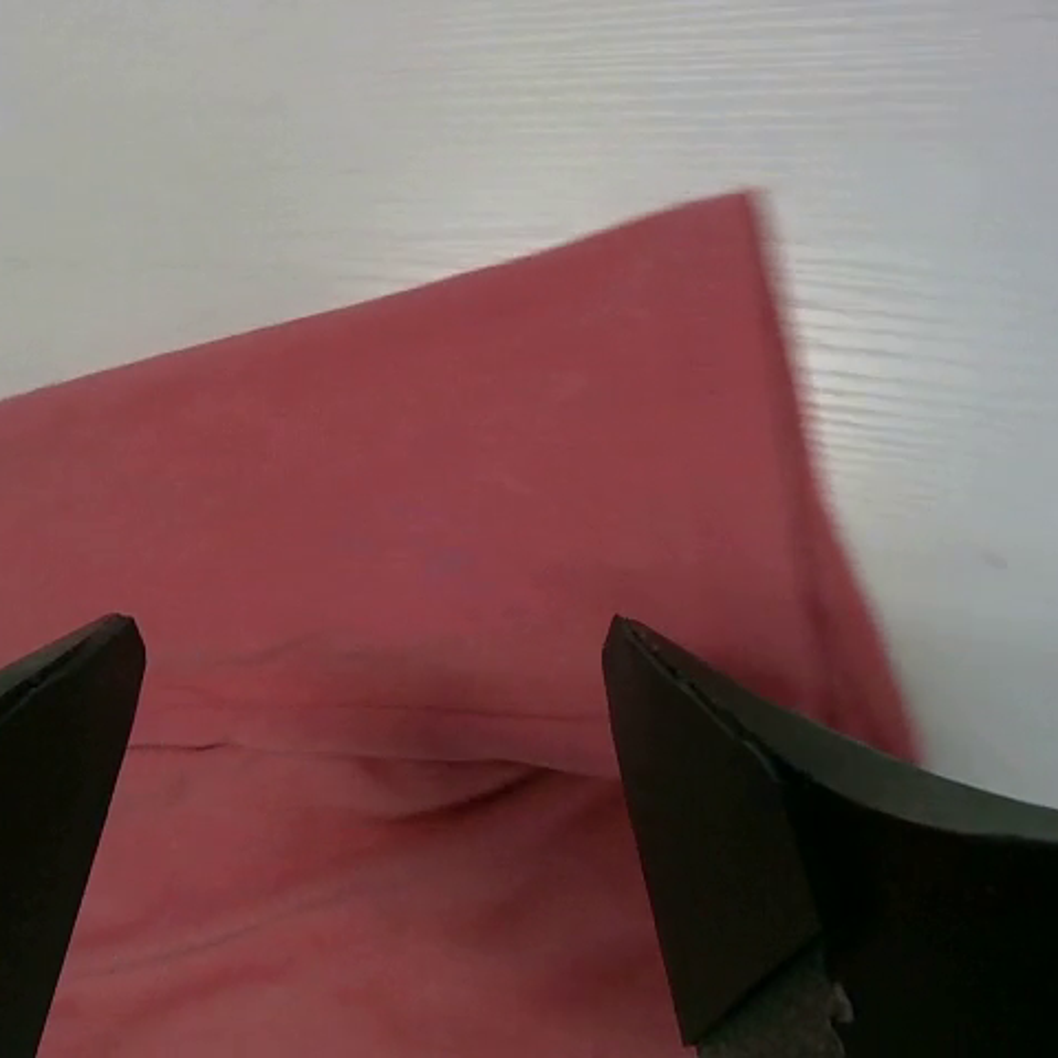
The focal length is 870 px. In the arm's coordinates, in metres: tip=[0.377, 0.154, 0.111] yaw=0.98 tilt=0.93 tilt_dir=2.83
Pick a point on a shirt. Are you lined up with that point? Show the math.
Shirt: pixel (430, 571)
Spot straight below the gripper: (503, 599)
Offset right in the image ~ -0.020 m
Offset up in the image ~ 0.007 m
Image right, in the arm's axes = (cos(yaw), sin(yaw)) = (cos(0.98), sin(0.98)) = (0.557, 0.830)
Image up, in the arm's axes = (-sin(yaw), cos(yaw)) = (-0.830, 0.557)
Move = offset right * image right + offset up * image up = -0.020 * (0.557, 0.830) + 0.007 * (-0.830, 0.557) = (-0.017, -0.013) m
Target = tip + move = (0.377, 0.154) + (-0.017, -0.013) = (0.360, 0.141) m
Length of the move = sqrt((-0.017)**2 + (-0.013)**2) = 0.021 m
Lined up (within 0.02 m)? 0.021 >= 0.02, so no
